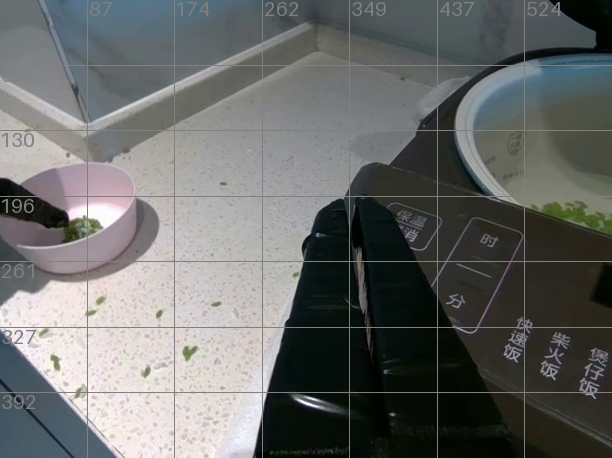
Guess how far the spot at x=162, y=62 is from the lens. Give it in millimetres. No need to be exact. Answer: That's 573 millimetres.
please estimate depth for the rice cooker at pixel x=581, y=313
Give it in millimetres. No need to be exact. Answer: It's roughly 141 millimetres from the lens.
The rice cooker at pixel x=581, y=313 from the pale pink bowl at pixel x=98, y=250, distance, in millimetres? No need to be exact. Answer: It's about 377 millimetres.
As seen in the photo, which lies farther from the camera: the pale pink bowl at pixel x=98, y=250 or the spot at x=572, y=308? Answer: The pale pink bowl at pixel x=98, y=250 is further.
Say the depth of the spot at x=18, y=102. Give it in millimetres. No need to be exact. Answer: It's roughly 598 millimetres from the lens.
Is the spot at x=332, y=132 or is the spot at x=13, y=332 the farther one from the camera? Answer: Looks like the spot at x=332, y=132.
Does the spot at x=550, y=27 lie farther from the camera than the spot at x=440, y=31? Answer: No.
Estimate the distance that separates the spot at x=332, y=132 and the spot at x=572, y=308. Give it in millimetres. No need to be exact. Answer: I'd say 468 millimetres.
